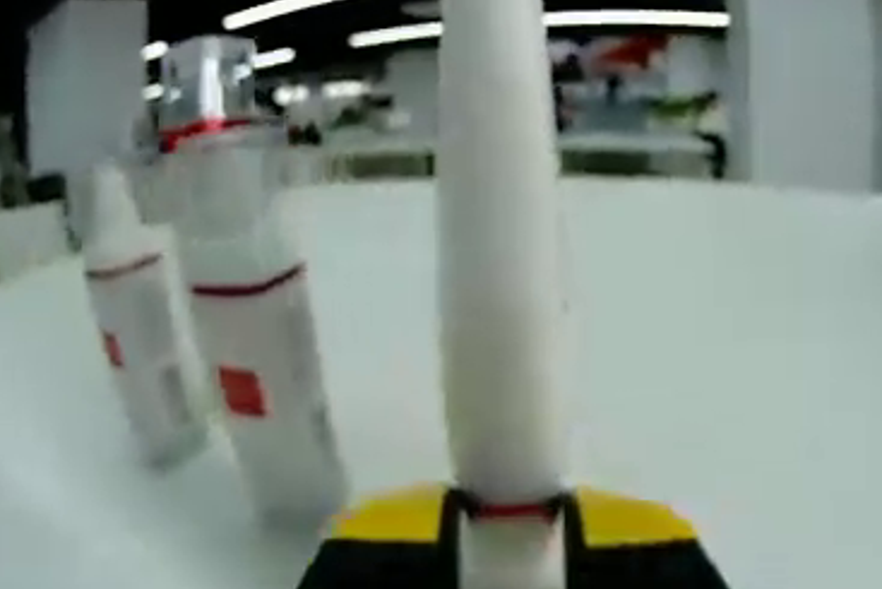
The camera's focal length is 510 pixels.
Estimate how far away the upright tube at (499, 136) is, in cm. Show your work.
Physical size ~ 2.2 cm
Edge pixels: (438, 138), (556, 135)
Size in the image = sqrt((556 - 438)**2 + (138 - 135)**2) = 118 px
Depth = focal length * physical size / size in the image = 510 * 2.2 / 118 = 9.5 cm
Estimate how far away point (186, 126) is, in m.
0.18
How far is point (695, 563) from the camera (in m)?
0.07
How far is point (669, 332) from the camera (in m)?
0.29
